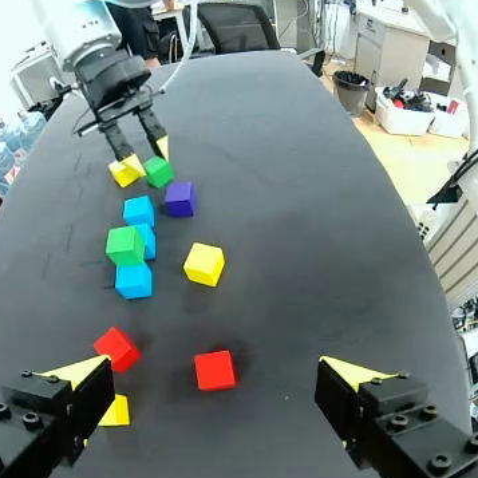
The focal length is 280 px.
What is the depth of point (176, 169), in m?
0.401
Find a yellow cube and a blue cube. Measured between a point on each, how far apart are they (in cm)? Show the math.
Yellow cube: at (205, 261), depth ≈ 27.8 cm
Blue cube: at (134, 281), depth ≈ 27.8 cm
Gap across the image ≈ 7.5 cm
Depth gap = 27.8 − 27.8 = 0.0 cm
Total distance = √(gap across the image² + depth gap²) = √(7.5² + 0.0²) = 7.5 cm
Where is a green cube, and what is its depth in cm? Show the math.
Position in the image: (125, 245)
Edges: (125, 226), (125, 265)
Apparent span = 265 − 226 = 39 px
Real span ≈ 3.9 cm
Depth = focal length × real span ÷ apparent span = 280 × 3.9 ÷ 39 = 28.0 cm
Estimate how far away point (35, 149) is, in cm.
53.3
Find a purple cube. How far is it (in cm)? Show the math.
Position in the image: (181, 190)
Edges: (180, 181), (180, 216)
Apparent span = 216 − 181 = 35 px
Real span ≈ 4.3 cm
Depth = focal length × real span ÷ apparent span = 280 × 4.3 ÷ 35 = 34.4 cm
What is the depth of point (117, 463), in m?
0.209
